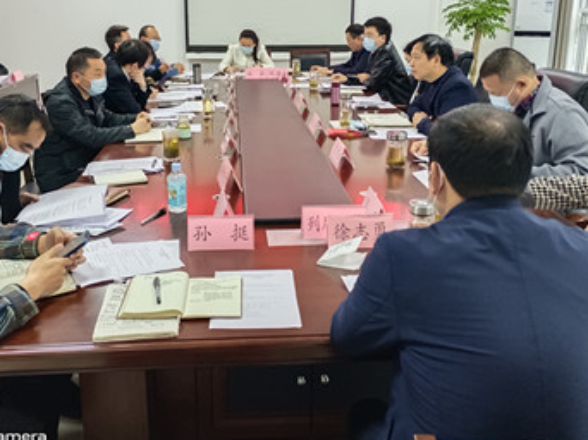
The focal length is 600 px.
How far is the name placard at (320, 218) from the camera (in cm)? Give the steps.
Edges: (300, 213), (366, 212)
Actual size: about 20.9 cm
Size in the image = sqrt((366 - 300)^2 + (213 - 212)^2) = 66 px
Depth = focal length * actual size / size in the image = 600 * 20.9 / 66 = 190.0 cm
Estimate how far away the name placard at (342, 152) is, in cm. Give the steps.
Edges: (332, 141), (341, 167)
Actual size: about 12.4 cm
Size in the image = sqrt((341 - 332)^2 + (167 - 141)^2) = 28 px
Depth = focal length * actual size / size in the image = 600 * 12.4 / 28 = 265.7 cm
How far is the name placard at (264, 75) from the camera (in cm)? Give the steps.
Edges: (244, 71), (290, 75)
Actual size: about 42.6 cm
Size in the image = sqrt((290 - 244)^2 + (75 - 71)^2) = 46 px
Depth = focal length * actual size / size in the image = 600 * 42.6 / 46 = 555.7 cm
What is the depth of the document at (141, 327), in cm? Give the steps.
Edges: (95, 323), (179, 323)
Actual size: about 20.7 cm
Size in the image = 179 - 95 = 84 px
Depth = focal length * actual size / size in the image = 600 * 20.7 / 84 = 147.9 cm
